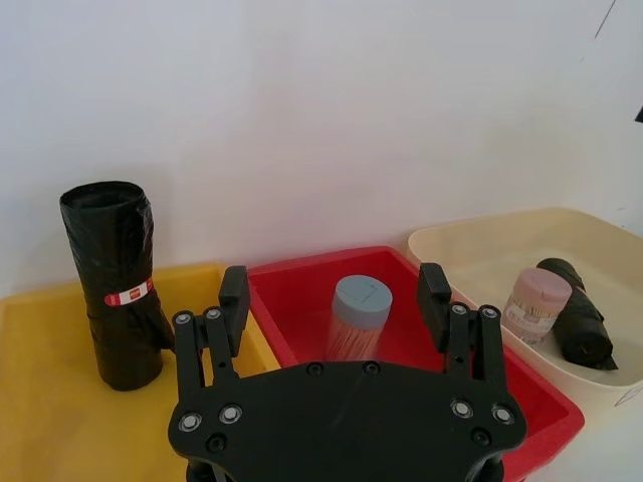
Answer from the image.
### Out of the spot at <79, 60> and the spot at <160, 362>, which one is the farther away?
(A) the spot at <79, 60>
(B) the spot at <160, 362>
B

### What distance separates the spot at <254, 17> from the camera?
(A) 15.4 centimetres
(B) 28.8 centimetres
B

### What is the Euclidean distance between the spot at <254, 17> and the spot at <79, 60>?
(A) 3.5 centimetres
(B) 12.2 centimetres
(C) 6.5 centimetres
B

